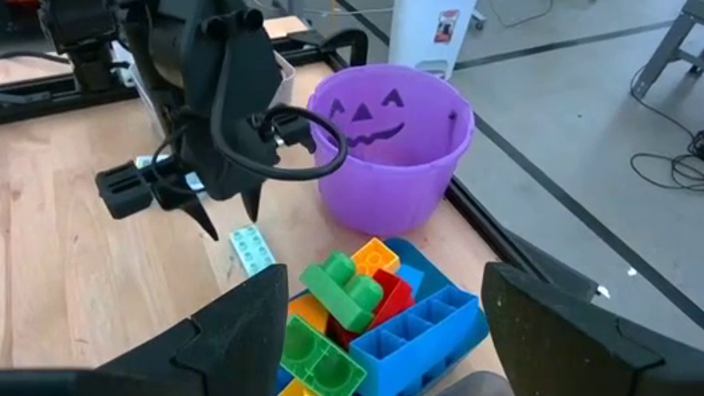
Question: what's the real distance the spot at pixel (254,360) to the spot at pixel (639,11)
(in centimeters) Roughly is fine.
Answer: 445 centimeters

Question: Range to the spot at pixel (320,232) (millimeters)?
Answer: 507 millimeters

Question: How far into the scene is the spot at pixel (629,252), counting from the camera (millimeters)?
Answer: 1740 millimeters

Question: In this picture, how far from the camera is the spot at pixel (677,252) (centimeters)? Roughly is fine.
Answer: 177 centimeters

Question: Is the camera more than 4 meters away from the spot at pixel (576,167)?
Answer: nope

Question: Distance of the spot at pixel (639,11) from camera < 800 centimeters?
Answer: yep

